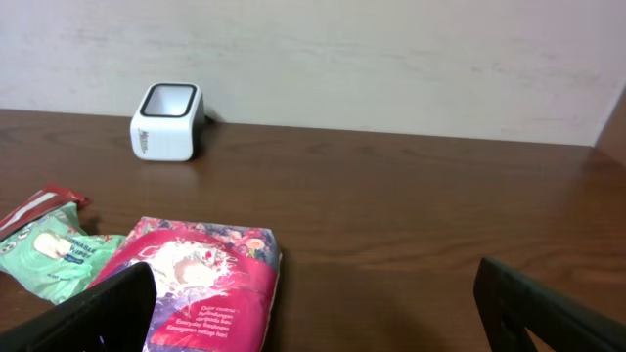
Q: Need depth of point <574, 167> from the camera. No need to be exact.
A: That's 21 inches.
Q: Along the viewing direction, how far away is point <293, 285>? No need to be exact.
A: Approximately 12 inches.
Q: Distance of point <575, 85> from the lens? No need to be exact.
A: Depth: 22 inches.
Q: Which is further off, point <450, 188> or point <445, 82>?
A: Point <445, 82>, by depth.
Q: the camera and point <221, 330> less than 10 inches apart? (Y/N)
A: Y
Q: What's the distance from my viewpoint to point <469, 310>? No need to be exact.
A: About 11 inches.
